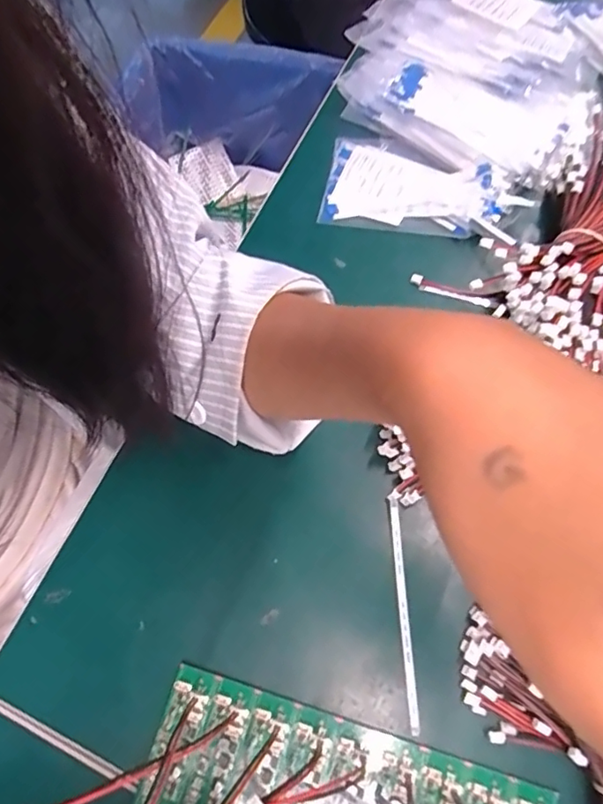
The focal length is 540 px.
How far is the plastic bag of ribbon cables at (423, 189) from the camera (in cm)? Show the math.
Edges: (328, 179), (508, 200)
Real size ~ 13.5 cm
Size in the image = sqrt((508 - 328)**2 + (200 - 179)**2) = 181 px
Depth = focal length * real size / size in the image = 540 * 13.5 / 181 = 40.3 cm
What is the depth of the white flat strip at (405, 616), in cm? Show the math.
Edges: (392, 494), (415, 738)
Real size ~ 13.6 cm
Size in the image = sqrt((415 - 392)**2 + (738 - 494)**2) = 245 px
Depth = focal length * real size / size in the image = 540 * 13.6 / 245 = 30.0 cm
